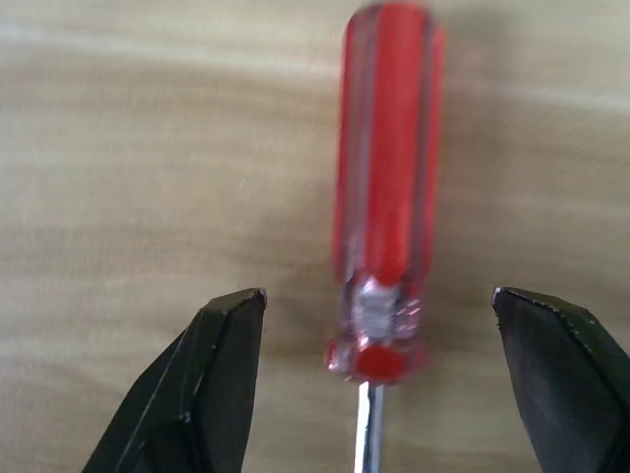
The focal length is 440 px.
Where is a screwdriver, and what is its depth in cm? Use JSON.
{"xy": [384, 198], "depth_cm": 9.5}
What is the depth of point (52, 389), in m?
0.118
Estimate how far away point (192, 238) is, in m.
0.116
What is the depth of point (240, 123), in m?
0.114
